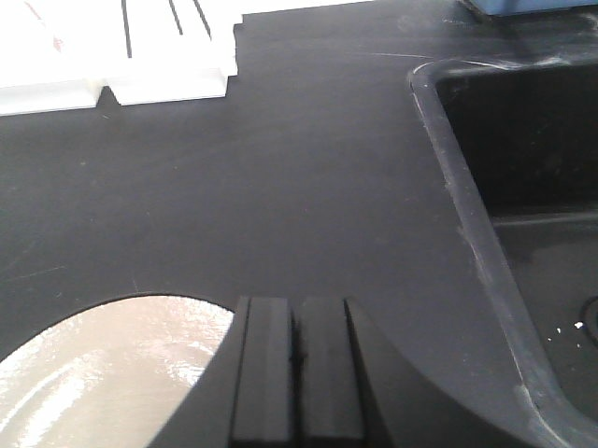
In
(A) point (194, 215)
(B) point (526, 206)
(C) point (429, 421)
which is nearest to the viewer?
(C) point (429, 421)

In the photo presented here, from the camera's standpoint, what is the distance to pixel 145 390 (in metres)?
0.29

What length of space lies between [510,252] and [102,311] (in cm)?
59.0

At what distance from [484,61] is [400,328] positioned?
0.37 meters

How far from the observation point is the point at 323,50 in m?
0.61

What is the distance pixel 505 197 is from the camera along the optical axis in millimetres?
703

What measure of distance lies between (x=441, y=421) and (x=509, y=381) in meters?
0.28

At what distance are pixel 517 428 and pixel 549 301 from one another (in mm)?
409

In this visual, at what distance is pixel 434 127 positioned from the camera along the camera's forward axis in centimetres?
48.4

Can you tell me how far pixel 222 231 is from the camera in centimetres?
41.4

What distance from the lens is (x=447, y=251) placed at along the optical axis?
380mm

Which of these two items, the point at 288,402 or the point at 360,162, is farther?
the point at 360,162

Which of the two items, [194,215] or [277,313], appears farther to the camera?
[194,215]

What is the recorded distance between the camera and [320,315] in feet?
0.35

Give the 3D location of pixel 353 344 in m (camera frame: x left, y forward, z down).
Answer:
(-0.011, 0.097, 0.028)

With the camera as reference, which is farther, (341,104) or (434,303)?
(341,104)

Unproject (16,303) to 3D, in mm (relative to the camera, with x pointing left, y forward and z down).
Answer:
(233, 382, 77)

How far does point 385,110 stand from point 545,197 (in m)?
0.35

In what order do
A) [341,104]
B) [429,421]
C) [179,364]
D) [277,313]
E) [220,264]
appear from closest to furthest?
[429,421] → [277,313] → [179,364] → [220,264] → [341,104]

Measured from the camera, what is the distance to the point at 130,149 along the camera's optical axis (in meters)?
0.50

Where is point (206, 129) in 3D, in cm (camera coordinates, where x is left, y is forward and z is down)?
(10.4, 51.7, -9.0)

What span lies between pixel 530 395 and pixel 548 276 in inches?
16.46

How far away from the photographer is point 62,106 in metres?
0.56
